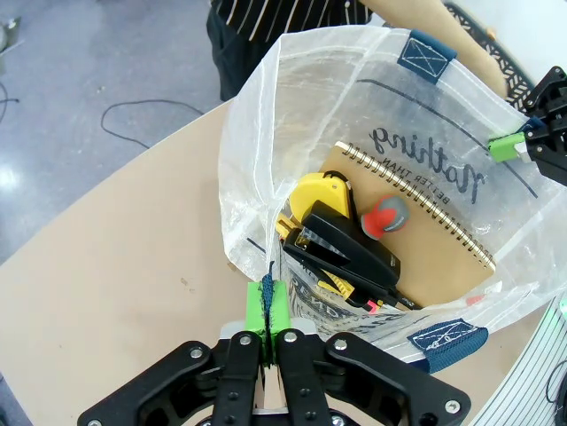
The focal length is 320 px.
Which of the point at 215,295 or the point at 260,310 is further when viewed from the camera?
the point at 215,295

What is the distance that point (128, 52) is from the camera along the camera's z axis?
153.2 cm

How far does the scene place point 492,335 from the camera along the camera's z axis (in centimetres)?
39.1

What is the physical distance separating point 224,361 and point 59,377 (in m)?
0.38

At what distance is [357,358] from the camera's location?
92 millimetres

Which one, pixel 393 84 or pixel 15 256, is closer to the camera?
pixel 393 84

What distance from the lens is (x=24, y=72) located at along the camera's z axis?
1424 mm

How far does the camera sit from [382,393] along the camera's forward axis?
83 millimetres

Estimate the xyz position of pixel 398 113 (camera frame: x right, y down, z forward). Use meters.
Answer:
(0.104, -0.094, 0.266)

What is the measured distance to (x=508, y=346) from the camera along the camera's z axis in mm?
388

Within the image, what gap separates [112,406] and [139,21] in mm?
2180

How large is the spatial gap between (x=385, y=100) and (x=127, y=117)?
1.49 metres

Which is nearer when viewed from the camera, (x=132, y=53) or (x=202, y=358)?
(x=202, y=358)

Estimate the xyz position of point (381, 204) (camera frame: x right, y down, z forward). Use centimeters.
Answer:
(9.3, -1.2, 29.4)

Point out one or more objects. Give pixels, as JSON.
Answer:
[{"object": "shopping bag", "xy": [266, 134]}]

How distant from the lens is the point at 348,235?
0.30 meters

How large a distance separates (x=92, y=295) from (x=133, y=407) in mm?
335

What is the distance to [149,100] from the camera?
1453mm
